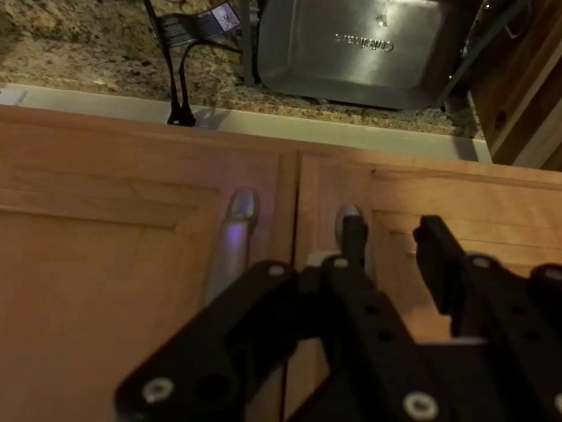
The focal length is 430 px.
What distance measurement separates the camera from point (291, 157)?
242 millimetres

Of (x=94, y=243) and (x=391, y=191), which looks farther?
(x=391, y=191)

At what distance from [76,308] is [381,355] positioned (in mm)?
154

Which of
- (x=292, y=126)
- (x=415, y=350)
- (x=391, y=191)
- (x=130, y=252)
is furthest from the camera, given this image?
(x=292, y=126)

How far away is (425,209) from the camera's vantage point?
227mm

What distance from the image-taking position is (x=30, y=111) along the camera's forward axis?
0.251 metres

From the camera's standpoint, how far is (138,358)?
17.9cm

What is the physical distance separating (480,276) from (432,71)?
1.809ft

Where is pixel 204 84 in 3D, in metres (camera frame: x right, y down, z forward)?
(-0.129, -0.216, 0.748)

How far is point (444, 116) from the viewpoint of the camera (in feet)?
2.442

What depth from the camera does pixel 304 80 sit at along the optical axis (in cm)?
62.7

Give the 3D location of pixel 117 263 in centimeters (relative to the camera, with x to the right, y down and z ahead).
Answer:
(-7.5, 2.4, 20.5)

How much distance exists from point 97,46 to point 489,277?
2.700 feet

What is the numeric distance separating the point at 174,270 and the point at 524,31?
589 millimetres

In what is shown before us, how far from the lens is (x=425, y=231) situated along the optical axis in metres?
0.163

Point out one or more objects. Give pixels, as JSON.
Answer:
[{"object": "metal bar handle", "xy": [347, 210]}]

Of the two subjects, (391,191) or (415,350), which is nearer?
(415,350)

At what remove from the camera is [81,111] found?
2.350ft
